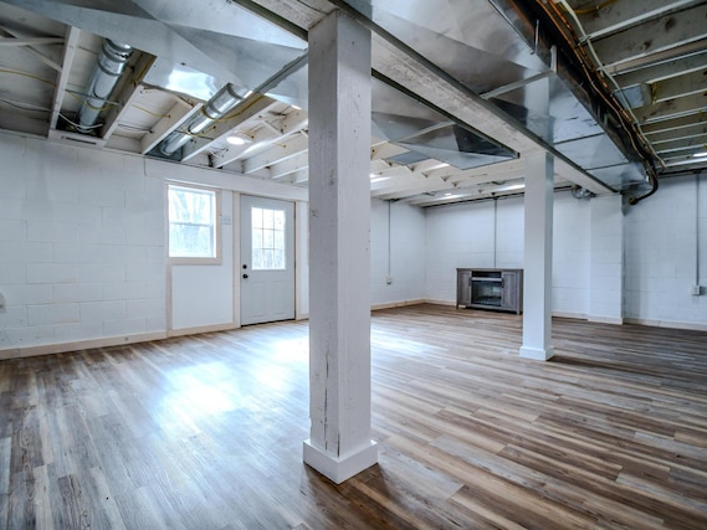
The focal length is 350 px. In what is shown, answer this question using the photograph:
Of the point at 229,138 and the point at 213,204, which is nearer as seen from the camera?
the point at 229,138

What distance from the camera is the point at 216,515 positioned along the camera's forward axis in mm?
1501

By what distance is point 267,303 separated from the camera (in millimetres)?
5956

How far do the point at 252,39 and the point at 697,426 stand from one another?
11.8 feet

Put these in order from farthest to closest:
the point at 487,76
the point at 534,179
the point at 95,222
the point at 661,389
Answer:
the point at 95,222
the point at 534,179
the point at 661,389
the point at 487,76

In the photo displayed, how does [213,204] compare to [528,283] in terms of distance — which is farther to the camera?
[213,204]

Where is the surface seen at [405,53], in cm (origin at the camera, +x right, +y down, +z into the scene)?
(30, -121, 196)

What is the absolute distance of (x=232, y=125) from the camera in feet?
11.7

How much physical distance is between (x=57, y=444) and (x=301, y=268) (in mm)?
4385

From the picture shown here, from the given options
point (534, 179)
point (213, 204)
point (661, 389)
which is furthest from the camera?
point (213, 204)

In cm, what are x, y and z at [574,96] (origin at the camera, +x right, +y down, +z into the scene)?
(150, -114, 226)

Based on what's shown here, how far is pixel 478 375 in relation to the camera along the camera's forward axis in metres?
3.21

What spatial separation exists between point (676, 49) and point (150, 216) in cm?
552

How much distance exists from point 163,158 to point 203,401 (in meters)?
3.53

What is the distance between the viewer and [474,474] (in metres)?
1.72

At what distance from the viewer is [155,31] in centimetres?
183

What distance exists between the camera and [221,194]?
5390mm

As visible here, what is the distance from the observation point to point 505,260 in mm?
7310

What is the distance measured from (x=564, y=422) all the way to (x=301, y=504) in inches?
71.0

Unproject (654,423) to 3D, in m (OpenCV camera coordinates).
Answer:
(2.02, 1.07, 2.22)

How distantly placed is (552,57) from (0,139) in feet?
17.3

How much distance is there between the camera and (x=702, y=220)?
509cm

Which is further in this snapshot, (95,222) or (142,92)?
(95,222)
